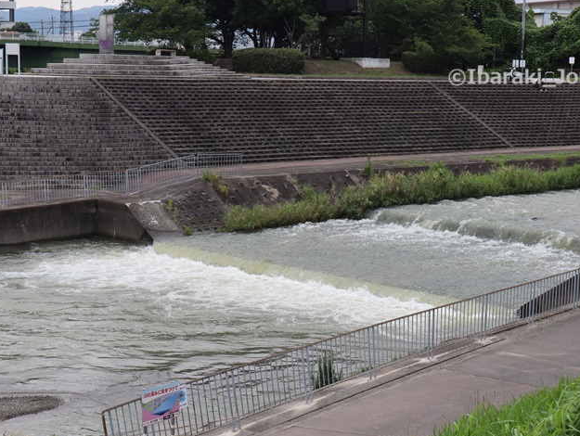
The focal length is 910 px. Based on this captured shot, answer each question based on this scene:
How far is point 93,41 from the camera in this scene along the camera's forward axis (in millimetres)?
70523

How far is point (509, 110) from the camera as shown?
57.2 meters

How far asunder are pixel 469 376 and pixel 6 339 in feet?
38.1

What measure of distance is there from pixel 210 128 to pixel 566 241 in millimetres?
20609

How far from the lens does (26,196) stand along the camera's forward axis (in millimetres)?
33678

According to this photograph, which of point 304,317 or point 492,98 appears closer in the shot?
point 304,317

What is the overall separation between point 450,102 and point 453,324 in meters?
38.3

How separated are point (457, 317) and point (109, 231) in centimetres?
1840

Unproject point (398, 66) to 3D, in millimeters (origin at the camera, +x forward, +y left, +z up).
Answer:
(68072, -8083, 11298)

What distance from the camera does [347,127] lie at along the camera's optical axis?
4834 cm

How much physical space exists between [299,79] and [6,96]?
18730 millimetres

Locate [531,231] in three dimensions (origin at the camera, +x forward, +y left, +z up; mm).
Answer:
(29592, -7827, -440)

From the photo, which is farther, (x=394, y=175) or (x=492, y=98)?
(x=492, y=98)

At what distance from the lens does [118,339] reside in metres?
20.9

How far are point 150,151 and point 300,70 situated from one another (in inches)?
893

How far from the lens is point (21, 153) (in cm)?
3870

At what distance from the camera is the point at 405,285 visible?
24.1 metres

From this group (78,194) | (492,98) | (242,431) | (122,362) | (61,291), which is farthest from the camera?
(492,98)

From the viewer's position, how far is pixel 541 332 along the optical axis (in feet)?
52.8

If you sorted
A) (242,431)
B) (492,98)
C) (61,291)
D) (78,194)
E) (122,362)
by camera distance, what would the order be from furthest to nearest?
(492,98) → (78,194) → (61,291) → (122,362) → (242,431)

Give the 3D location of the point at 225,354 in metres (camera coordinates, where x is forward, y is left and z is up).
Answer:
(19.62, 1.39, -2.98)

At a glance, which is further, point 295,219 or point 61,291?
point 295,219

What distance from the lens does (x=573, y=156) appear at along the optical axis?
149ft
